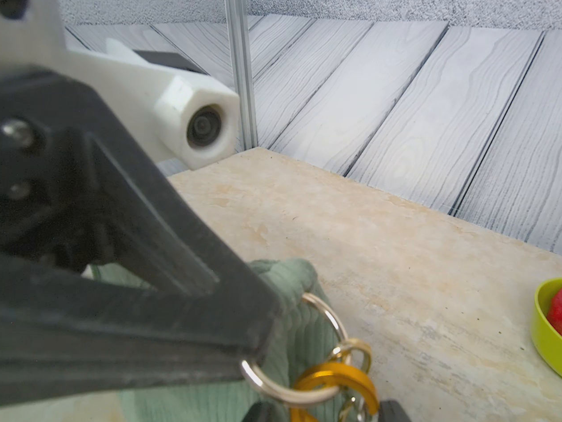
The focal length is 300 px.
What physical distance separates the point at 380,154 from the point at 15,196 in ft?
1.73

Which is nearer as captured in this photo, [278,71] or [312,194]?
[312,194]

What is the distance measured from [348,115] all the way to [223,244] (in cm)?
53.7

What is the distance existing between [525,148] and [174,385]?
0.50 metres

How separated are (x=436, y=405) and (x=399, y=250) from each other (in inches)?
7.67

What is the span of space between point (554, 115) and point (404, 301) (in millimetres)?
313

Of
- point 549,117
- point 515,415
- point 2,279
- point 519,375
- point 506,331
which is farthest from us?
point 549,117

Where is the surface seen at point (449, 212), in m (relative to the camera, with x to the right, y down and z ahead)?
(0.288, 0.003, 0.471)

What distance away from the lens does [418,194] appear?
49.9 centimetres

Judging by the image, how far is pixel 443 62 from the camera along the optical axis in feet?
1.45

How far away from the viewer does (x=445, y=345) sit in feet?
0.85

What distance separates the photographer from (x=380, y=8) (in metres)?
0.49

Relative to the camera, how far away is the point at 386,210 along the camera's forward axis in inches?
18.38

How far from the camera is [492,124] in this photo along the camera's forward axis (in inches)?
15.96

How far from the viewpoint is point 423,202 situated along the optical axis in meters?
0.50

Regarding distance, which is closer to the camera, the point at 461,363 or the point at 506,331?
the point at 461,363

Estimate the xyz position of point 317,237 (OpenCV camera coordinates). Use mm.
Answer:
(53, 36, 414)

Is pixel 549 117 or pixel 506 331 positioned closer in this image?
pixel 506 331

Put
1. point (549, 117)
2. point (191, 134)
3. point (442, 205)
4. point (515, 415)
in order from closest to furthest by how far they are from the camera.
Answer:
point (191, 134), point (515, 415), point (549, 117), point (442, 205)

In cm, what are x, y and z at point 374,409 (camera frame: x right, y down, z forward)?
(2.4, 4.8, 7.1)

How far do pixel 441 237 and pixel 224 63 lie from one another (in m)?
0.55

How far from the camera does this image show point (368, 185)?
1.776ft

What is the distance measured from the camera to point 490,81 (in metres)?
0.40
